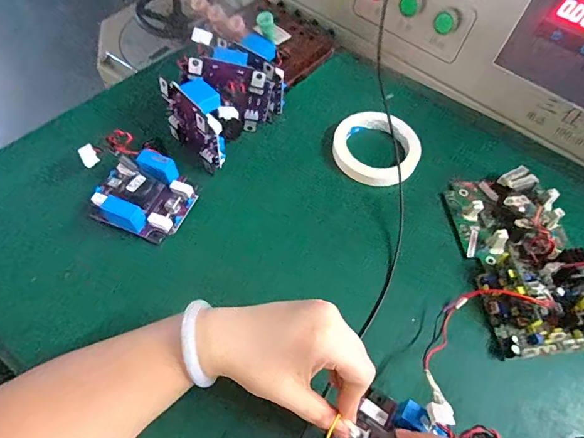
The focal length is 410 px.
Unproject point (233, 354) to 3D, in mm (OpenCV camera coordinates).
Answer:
(-40, 93, 281)

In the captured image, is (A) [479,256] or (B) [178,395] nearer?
(B) [178,395]

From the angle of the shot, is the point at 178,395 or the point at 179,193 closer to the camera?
the point at 178,395

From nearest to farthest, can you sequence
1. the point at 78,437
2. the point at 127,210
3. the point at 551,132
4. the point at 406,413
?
the point at 78,437 → the point at 406,413 → the point at 127,210 → the point at 551,132

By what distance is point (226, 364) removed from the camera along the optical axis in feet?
0.924

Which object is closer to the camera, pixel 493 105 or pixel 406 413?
pixel 406 413

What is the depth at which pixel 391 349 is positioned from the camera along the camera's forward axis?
0.375 m

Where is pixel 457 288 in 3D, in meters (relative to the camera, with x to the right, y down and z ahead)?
(0.167, 0.070, 0.408)

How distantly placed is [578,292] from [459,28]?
329 mm

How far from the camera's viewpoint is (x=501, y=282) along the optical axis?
15.68 inches

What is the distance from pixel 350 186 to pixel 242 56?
0.193 m

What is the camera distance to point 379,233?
0.443 metres

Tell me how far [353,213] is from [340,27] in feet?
0.980

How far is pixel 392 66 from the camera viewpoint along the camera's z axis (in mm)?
563

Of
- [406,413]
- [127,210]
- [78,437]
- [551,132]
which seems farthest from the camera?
[551,132]

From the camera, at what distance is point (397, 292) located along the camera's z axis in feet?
1.336

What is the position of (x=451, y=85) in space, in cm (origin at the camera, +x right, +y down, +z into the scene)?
(21.0, -17.5, 53.0)

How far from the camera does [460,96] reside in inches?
20.86

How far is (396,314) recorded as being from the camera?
1.289ft

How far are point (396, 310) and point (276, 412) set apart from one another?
14.5cm

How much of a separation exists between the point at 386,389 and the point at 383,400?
0.010 m

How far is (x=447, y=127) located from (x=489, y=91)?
0.068 meters

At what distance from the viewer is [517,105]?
0.490m
